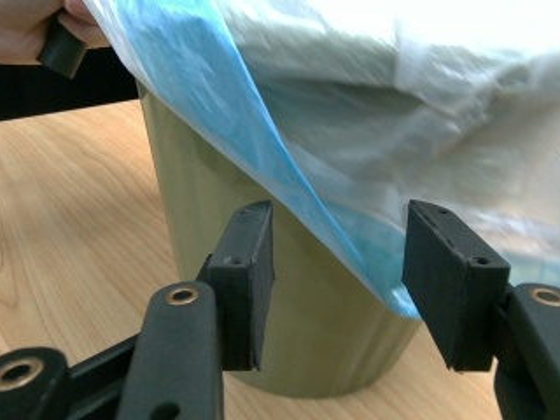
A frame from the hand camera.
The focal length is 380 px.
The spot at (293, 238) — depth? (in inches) Maybe 5.6 in.
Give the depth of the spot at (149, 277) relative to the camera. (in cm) Estimated at 28.6 cm.
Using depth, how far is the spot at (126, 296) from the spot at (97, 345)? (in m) approx 0.040 m
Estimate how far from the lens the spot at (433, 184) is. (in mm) About 124 mm from the camera.
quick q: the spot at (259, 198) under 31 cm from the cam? Yes.
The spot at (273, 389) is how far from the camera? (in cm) Estimated at 21.6 cm.
